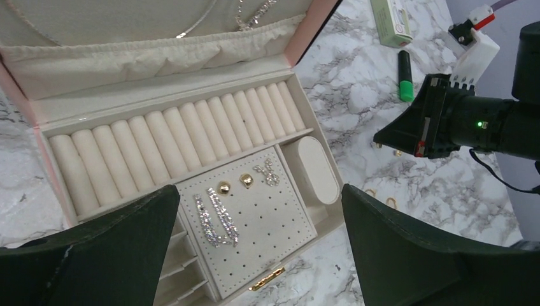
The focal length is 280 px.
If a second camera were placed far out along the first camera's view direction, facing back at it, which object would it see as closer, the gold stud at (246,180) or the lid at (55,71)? the gold stud
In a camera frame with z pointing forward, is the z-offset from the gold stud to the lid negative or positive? negative
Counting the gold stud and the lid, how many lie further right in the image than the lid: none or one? one
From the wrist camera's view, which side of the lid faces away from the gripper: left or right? left
